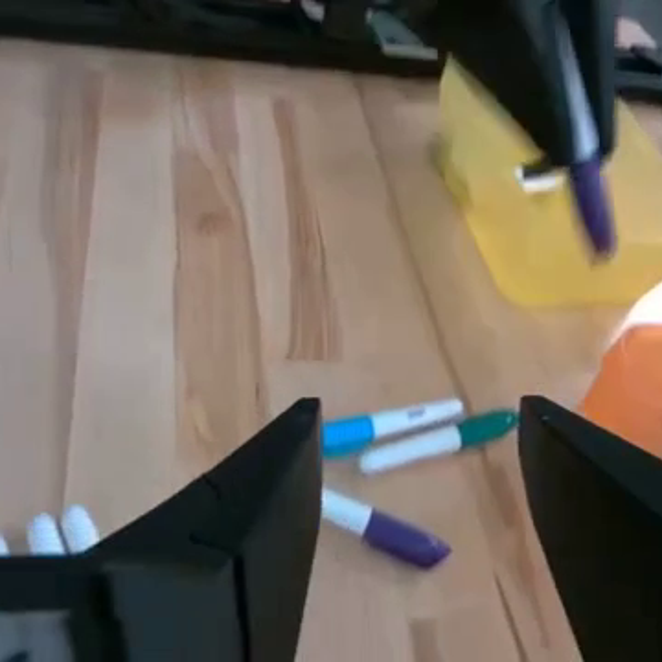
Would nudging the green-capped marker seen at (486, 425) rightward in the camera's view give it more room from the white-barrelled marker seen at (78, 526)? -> yes
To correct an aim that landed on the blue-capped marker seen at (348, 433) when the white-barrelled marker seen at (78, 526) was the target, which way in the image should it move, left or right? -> left
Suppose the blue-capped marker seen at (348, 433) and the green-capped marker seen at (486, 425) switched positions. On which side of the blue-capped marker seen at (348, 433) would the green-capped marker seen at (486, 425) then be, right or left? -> left
